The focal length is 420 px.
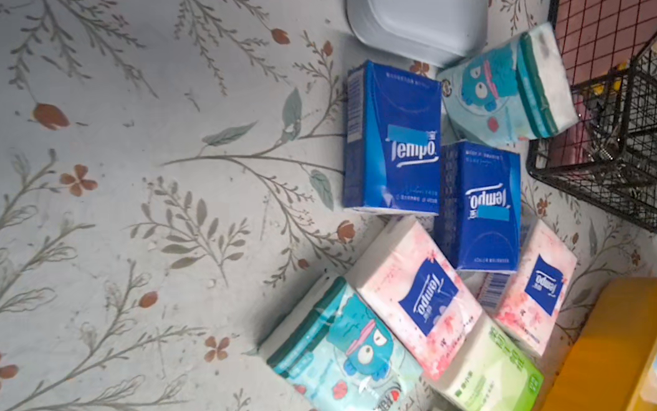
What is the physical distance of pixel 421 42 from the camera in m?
0.237

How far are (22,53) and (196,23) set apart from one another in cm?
7.1

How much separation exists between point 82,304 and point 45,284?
0.015 meters

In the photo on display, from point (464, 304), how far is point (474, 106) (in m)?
0.111

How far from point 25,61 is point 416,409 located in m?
0.259

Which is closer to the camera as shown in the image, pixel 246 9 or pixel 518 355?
pixel 246 9

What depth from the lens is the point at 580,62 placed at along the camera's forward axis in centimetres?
28.6

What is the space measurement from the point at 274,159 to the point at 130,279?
8.5 cm

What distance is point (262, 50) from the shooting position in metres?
0.224

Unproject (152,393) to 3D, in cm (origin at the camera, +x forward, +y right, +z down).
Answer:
(19.6, -7.8, 8.0)

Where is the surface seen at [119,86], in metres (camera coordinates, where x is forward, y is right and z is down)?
(0.197, -0.091, -0.049)

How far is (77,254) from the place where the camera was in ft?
0.613

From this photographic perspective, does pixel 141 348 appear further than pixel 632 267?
No

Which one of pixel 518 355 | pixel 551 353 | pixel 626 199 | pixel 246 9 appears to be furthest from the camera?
pixel 626 199

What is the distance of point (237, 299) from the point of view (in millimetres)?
213

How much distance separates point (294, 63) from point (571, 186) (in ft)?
0.797

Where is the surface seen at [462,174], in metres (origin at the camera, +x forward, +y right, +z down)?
(0.245, 0.081, -0.017)

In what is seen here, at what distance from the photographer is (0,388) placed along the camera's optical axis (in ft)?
0.572

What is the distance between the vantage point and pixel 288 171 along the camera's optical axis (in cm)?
22.8

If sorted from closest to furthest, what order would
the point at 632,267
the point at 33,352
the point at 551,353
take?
the point at 33,352, the point at 551,353, the point at 632,267

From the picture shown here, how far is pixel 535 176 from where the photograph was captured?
306 mm

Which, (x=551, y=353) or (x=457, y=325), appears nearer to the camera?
(x=457, y=325)

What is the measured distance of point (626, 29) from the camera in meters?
0.259
